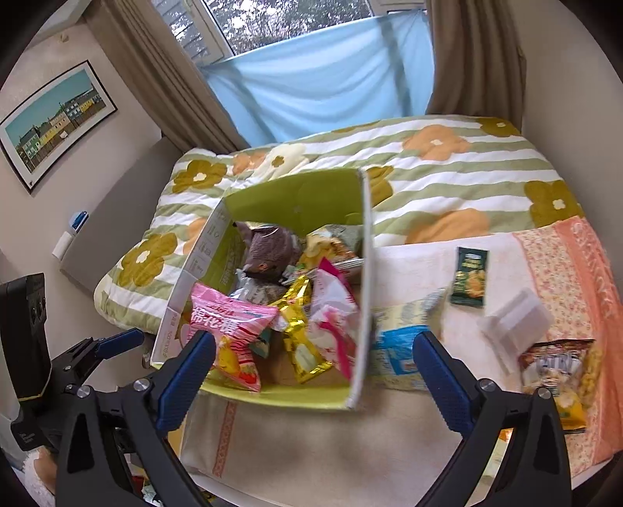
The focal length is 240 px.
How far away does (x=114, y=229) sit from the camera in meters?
0.89

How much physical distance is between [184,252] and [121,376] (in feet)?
2.61

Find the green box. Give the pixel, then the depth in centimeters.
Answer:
(292, 194), 37.5 centimeters

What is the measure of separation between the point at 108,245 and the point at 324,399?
4.033 feet

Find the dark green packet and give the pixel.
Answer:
[469, 277]

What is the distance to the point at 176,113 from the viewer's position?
107.2 cm

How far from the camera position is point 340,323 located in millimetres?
234

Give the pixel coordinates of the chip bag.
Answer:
(557, 370)

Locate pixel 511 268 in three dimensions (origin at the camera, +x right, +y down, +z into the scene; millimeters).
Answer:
(298, 4, 263)

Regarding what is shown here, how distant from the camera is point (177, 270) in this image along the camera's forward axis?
30.77 inches

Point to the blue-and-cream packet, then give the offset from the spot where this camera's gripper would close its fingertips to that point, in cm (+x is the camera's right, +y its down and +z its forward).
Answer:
[401,343], offset (8.5, 3.8, 8.0)

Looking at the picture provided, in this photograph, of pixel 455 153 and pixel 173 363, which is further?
pixel 455 153

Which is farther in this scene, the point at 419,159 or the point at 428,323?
the point at 419,159

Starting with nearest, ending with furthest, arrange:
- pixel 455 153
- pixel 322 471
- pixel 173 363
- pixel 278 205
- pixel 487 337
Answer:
1. pixel 173 363
2. pixel 322 471
3. pixel 487 337
4. pixel 278 205
5. pixel 455 153

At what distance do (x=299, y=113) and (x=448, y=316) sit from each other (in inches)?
56.40

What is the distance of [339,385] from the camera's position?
0.26m

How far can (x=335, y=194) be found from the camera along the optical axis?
0.35 metres

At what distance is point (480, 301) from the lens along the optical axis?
255 mm

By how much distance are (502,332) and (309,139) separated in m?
1.11

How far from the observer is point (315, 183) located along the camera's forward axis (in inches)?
13.83

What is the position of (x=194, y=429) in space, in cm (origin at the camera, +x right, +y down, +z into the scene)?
(-18.6, 26.0, 28.0)
